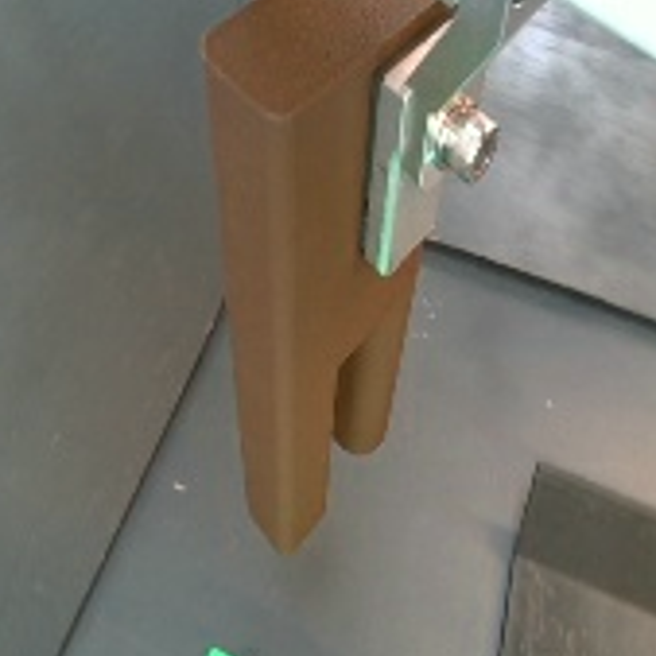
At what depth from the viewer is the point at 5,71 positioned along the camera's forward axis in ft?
1.032

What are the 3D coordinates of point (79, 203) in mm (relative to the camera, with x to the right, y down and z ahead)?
(-140, -53, 337)

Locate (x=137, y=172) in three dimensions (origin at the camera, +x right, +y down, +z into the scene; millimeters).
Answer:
(-116, -71, 367)

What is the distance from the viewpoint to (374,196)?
0.147 meters

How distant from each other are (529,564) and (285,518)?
7.06 inches

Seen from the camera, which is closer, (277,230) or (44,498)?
(277,230)

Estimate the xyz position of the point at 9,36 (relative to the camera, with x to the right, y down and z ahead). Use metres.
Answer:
(-0.172, -0.118, 0.319)

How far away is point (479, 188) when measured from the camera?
0.417 meters

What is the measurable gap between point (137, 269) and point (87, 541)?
119 mm

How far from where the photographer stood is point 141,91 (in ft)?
1.230

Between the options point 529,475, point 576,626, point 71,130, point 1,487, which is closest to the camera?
point 1,487

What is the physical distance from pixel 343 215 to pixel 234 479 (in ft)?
0.766

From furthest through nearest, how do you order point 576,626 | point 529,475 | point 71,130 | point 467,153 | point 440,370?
point 440,370 → point 529,475 → point 71,130 → point 576,626 → point 467,153

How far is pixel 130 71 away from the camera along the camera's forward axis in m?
0.370

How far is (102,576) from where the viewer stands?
32.9 centimetres

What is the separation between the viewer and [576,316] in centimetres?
41.2

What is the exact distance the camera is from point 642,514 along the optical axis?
1.024ft

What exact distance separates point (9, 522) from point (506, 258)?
12.68 inches

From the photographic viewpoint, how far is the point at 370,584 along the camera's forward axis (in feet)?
1.086

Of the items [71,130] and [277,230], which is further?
[71,130]

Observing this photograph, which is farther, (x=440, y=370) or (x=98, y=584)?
(x=440, y=370)

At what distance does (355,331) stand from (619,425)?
10.28 inches

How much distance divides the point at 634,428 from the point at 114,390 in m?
0.310
